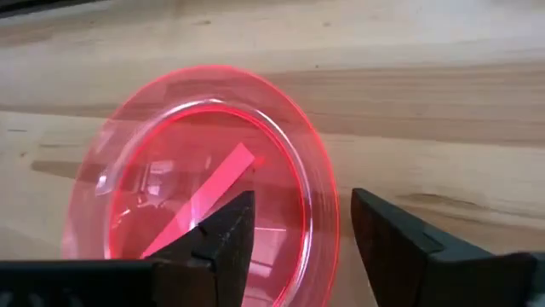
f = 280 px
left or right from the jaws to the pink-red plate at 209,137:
left
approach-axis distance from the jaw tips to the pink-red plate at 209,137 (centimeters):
4.8
